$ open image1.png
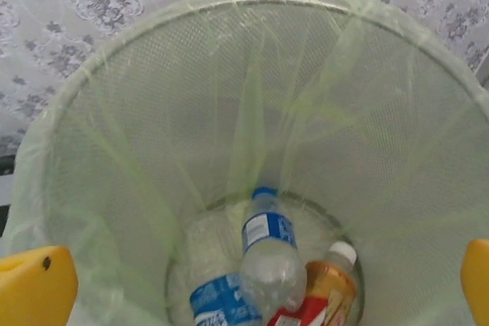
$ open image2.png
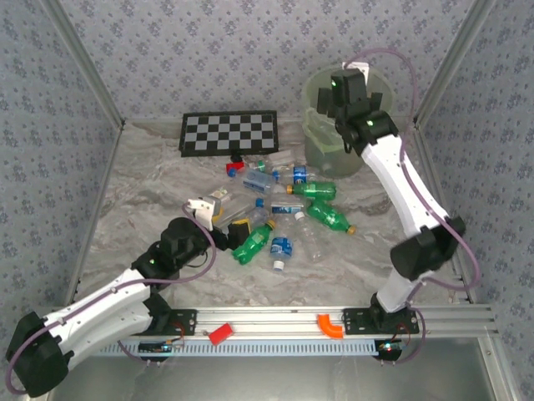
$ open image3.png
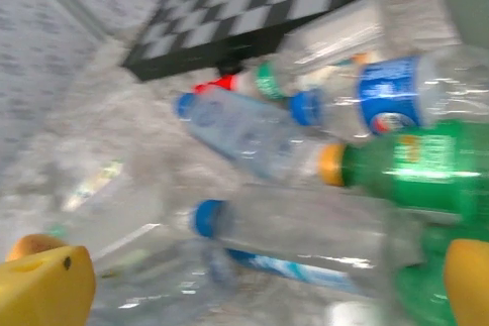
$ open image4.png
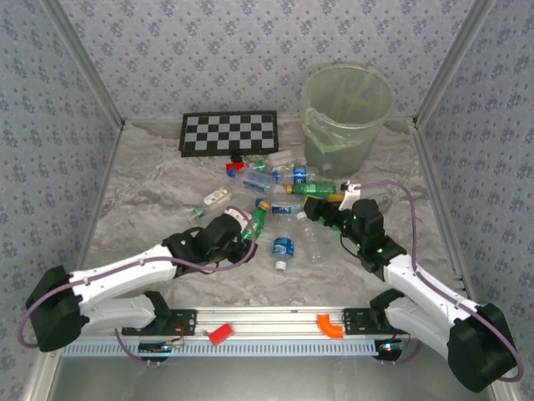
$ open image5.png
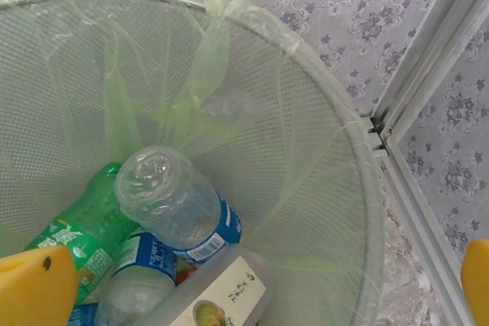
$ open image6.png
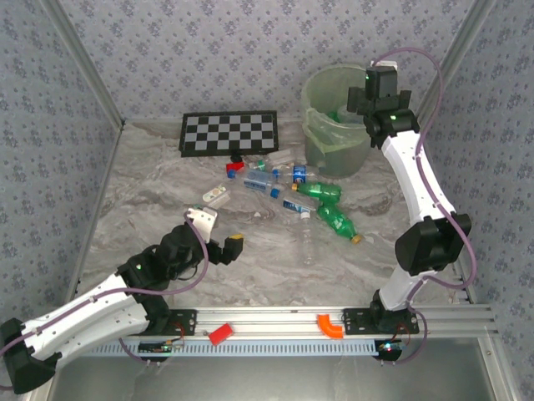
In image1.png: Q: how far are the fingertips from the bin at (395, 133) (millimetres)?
~244 millimetres
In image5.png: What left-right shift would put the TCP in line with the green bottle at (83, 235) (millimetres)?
left: 134 millimetres
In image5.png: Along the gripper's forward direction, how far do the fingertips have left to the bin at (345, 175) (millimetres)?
~94 millimetres
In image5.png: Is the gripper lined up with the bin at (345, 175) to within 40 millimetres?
no
